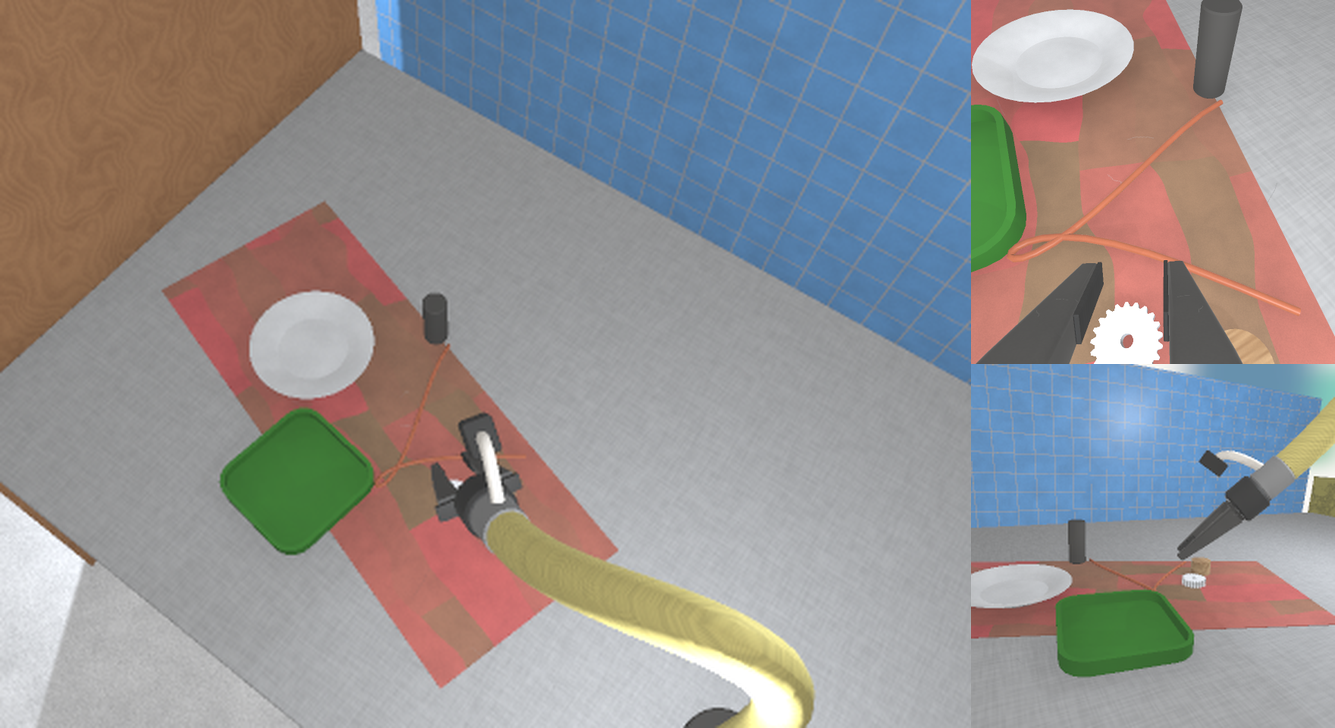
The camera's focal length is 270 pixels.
the cylinder at (1215, 46) camera range = 22.6 cm
distance camera to the gear at (1116, 333) = 15.7 cm
the plate at (1053, 55) camera depth = 31.4 cm
depth at pixel (1257, 295) = 16.9 cm
depth reading for pixel (1290, 264) = 18.3 cm
